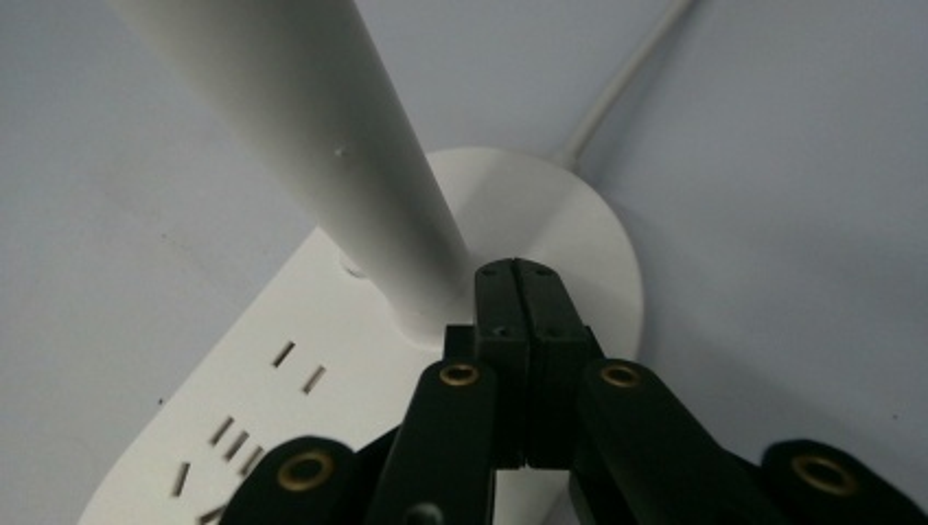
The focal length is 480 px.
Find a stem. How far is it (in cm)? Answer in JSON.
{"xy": [318, 132], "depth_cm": 5.9}
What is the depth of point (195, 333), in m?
0.175
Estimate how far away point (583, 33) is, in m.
0.200
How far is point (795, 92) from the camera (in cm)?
16.3
